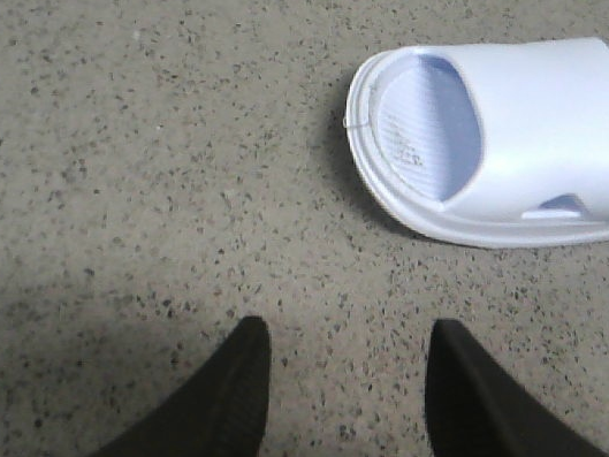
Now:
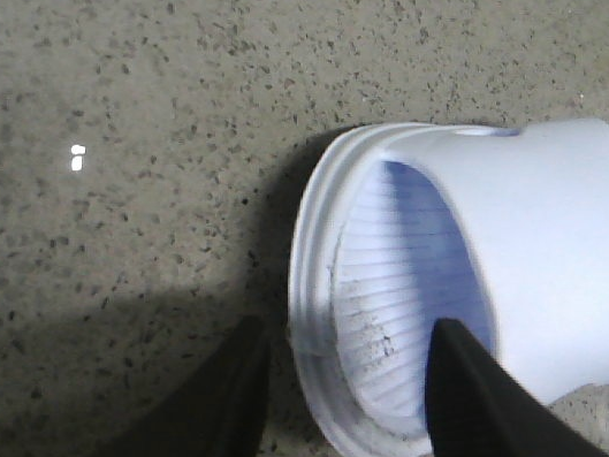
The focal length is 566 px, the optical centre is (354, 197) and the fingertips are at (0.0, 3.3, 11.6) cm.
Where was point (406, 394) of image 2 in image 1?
[431, 188]
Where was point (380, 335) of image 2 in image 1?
[412, 152]
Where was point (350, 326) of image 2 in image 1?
[388, 134]
